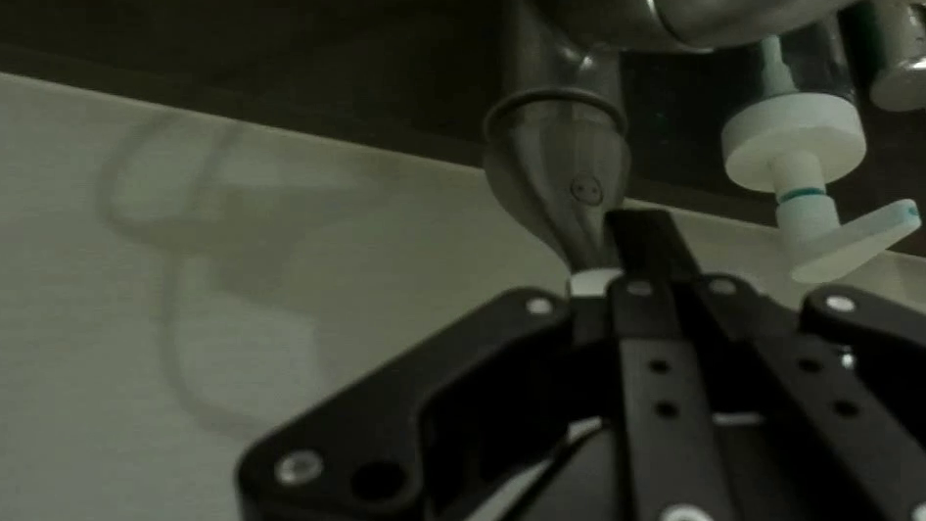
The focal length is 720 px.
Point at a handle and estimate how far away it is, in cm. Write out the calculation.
Pixel: (833, 248)
Endpoints: (787, 245), (919, 213)
Size in the image = √((919 - 787)² + (245 - 213)²) = 136 px
Real size ≈ 5.2 cm
Distance from the camera = focal length × real size / size in the image = 720 × 5.2 / 136 = 27.5 cm
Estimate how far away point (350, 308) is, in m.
0.303
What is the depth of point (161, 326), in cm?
27.6
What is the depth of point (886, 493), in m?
0.073
